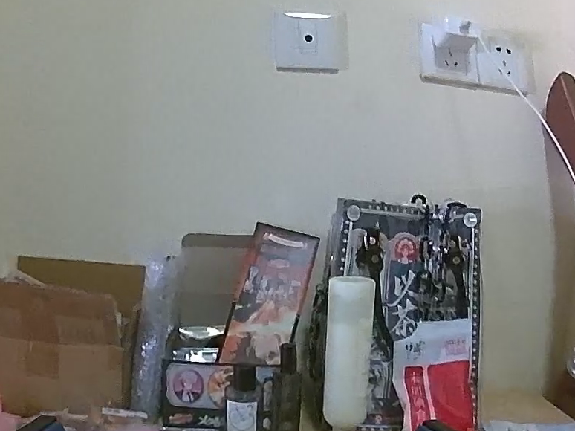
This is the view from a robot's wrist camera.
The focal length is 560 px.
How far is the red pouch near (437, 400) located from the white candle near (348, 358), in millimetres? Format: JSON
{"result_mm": 113}

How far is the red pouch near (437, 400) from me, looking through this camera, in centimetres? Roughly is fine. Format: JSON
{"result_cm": 57}

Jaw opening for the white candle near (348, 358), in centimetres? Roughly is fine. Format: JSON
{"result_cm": 5}

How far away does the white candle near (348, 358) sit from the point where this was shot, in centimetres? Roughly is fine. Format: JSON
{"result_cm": 57}

